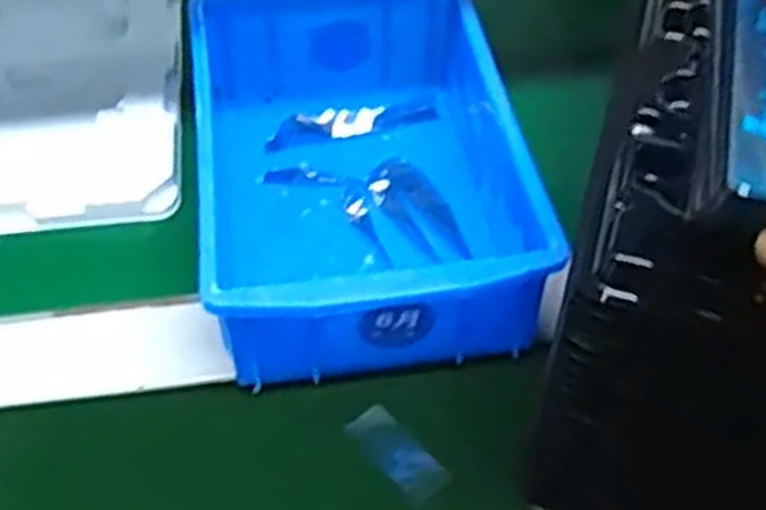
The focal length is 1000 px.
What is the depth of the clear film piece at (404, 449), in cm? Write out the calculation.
Edge pixels: (357, 416), (437, 495)
Real size: about 4.3 cm
Size in pixels = sqrt((437 - 357)^2 + (495 - 416)^2) = 112 px
Depth = focal length * real size / size in pixels = 1000 * 4.3 / 112 = 38.4 cm
